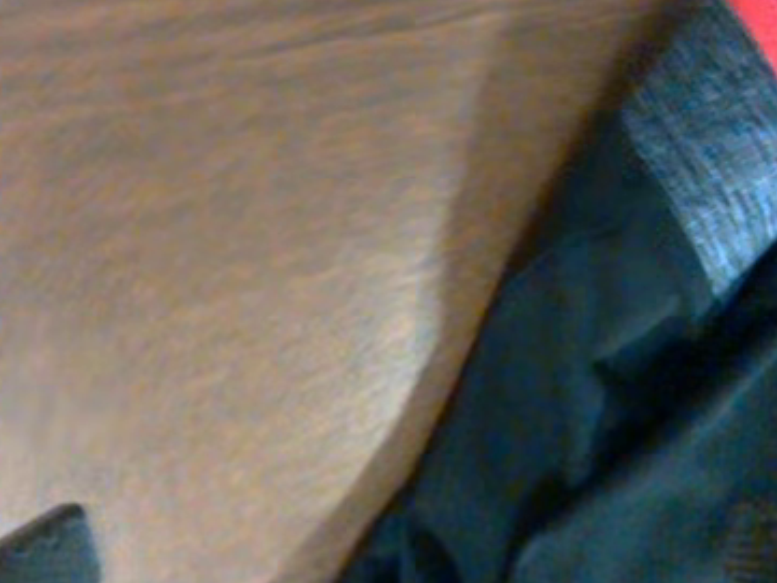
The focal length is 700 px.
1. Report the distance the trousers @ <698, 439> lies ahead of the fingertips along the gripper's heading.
roughly 0.085 metres
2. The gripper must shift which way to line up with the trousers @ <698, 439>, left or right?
right
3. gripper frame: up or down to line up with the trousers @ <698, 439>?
down
